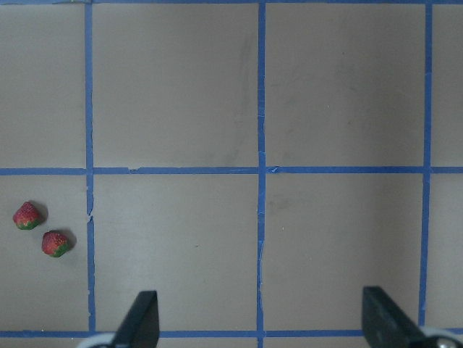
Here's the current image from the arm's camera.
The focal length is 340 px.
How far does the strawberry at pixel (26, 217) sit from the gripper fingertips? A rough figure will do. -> 408 millimetres
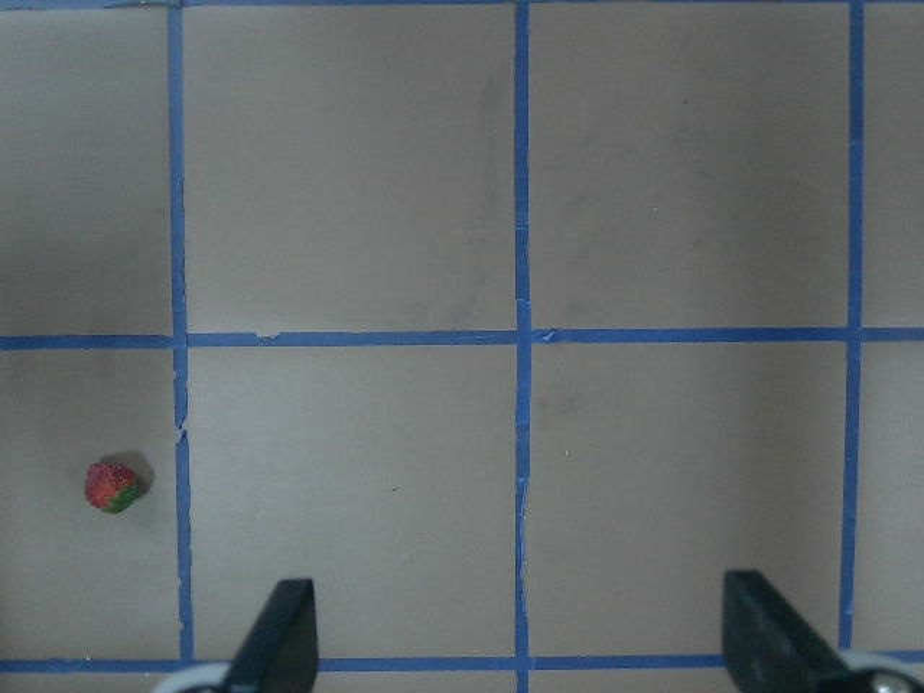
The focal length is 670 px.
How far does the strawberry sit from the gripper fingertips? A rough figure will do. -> 384 millimetres
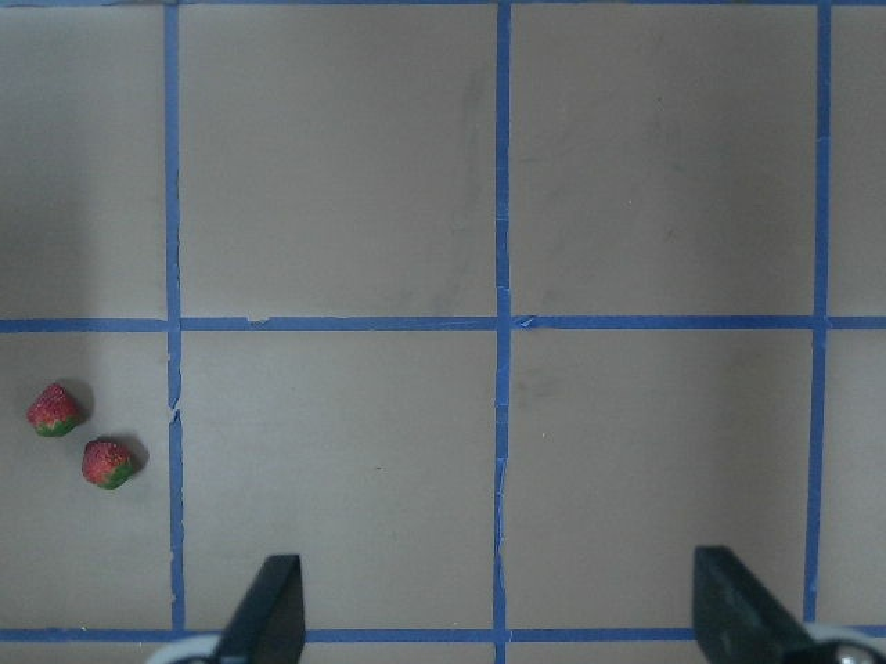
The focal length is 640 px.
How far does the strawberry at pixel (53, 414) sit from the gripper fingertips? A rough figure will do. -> 408 millimetres
